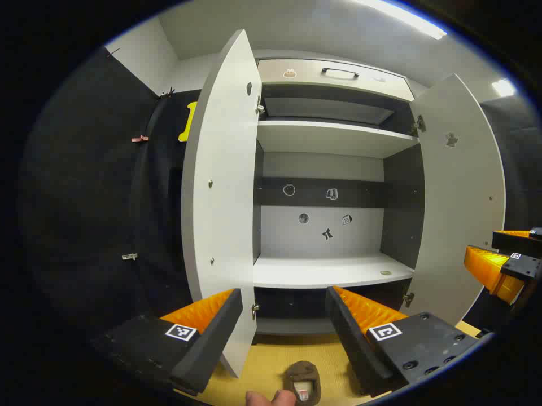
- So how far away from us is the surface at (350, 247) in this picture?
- 65 centimetres
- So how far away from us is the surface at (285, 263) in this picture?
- 54 centimetres
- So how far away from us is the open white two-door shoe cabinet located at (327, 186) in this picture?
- 66 centimetres
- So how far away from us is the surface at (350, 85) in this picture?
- 41 centimetres
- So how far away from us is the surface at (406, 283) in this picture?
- 37 centimetres
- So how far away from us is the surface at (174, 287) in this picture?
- 83 centimetres
